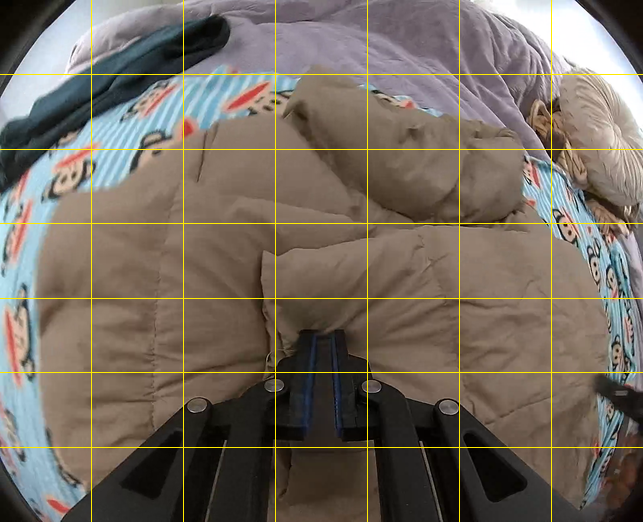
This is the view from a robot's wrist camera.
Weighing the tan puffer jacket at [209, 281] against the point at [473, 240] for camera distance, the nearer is the tan puffer jacket at [209, 281].
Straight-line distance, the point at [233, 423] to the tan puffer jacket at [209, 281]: 56 millimetres.
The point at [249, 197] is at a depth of 116 millimetres.
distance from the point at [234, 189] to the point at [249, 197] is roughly 10 millimetres
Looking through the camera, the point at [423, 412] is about 64 millimetres away.
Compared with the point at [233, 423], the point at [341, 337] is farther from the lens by 43 millimetres.
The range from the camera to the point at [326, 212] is 122 millimetres.
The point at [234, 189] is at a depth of 117 millimetres.
